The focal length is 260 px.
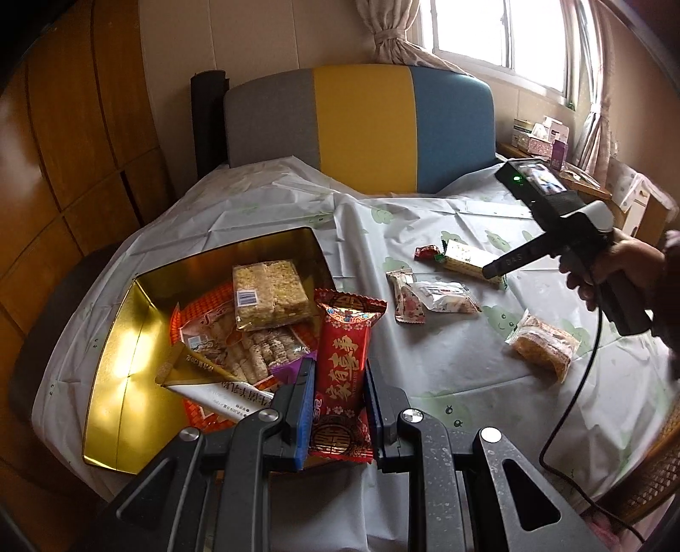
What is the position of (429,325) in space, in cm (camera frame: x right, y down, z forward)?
(9.7, 3.2, 26.5)

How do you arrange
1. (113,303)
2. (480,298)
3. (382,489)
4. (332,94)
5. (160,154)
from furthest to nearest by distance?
1. (160,154)
2. (332,94)
3. (113,303)
4. (480,298)
5. (382,489)

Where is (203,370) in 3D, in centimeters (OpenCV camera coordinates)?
(-10.8, 5.9, 18.5)

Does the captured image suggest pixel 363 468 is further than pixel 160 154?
No

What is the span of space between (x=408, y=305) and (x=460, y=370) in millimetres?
89

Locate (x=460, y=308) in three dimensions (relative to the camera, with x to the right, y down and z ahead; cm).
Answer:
(13.8, 1.4, 27.2)

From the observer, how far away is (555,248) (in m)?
0.169

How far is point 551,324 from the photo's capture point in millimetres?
254

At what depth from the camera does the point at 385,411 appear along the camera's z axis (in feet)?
0.260

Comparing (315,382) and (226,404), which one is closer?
(315,382)

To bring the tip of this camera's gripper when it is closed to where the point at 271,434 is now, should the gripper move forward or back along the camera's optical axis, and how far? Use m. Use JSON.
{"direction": "back", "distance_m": 0.061}

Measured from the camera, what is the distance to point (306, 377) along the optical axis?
0.324 ft

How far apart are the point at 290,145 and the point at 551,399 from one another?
1.042m

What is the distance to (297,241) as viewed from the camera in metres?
0.336

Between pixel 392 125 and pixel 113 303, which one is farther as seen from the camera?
pixel 392 125

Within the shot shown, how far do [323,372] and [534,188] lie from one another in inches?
9.50

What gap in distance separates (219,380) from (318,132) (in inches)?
37.19

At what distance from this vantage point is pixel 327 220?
421 mm

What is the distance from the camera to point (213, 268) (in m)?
0.329

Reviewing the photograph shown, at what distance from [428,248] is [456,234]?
0.097 meters

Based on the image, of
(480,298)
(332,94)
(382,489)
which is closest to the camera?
(382,489)

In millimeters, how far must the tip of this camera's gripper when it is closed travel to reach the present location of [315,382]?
25

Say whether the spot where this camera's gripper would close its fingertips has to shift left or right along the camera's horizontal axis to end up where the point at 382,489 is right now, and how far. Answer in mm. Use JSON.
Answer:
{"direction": "right", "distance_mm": 34}

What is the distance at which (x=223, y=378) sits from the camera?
183 millimetres

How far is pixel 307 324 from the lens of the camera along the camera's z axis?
258mm

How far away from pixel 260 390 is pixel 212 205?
0.501 metres

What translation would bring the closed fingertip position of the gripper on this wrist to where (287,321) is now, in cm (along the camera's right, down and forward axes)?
(-4.9, -1.0, 11.7)
